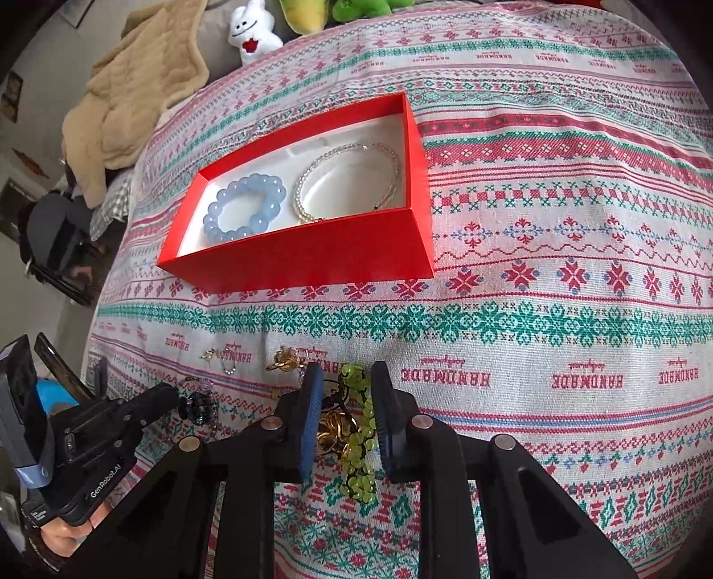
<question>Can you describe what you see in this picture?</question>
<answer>I see my black gripper over a festive patterned cloth with some jewelry lying on it, near an open box with bracelets inside, while another gripper is visible on the left.</answer>
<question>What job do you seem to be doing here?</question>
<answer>Putting jewelry into a box.</answer>
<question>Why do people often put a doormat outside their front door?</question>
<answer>It lets people wipe dirt off their shoes before coming inside.</answer>
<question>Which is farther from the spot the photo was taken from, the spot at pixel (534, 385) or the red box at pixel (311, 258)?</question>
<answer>In terms of distance to the camera, between the spot at pixel (534, 385) and the red box at pixel (311, 258) the larger belongs to the red box at pixel (311, 258).</answer>
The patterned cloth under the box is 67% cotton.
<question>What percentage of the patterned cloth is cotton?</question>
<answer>67%.</answer>
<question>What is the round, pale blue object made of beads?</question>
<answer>It is a beaded bracelet.</answer>
